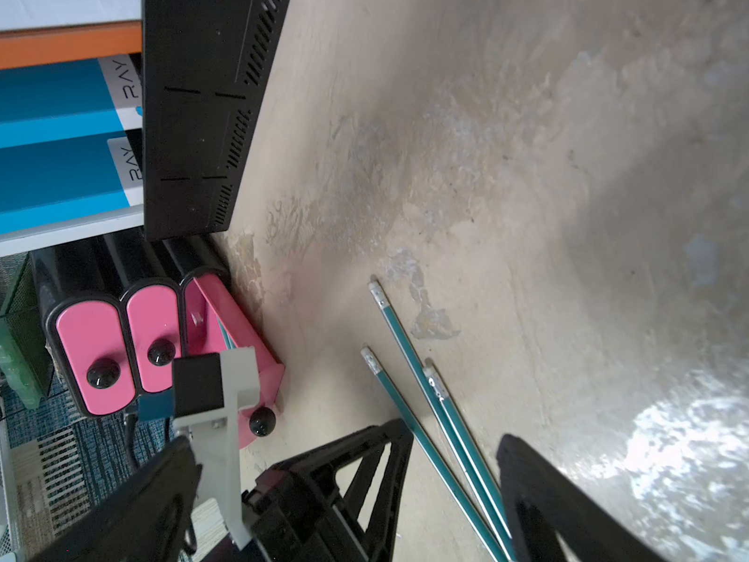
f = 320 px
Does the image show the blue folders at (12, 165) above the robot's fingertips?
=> yes
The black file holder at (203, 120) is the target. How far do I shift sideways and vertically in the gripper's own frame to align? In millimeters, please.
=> left: 118 / up: 79
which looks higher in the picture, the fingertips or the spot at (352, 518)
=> the fingertips
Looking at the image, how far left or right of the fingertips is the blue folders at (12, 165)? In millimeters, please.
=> left: 283
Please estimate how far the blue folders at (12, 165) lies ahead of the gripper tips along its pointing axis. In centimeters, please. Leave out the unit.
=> 21.3
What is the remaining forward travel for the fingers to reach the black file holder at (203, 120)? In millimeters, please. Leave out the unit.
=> 221
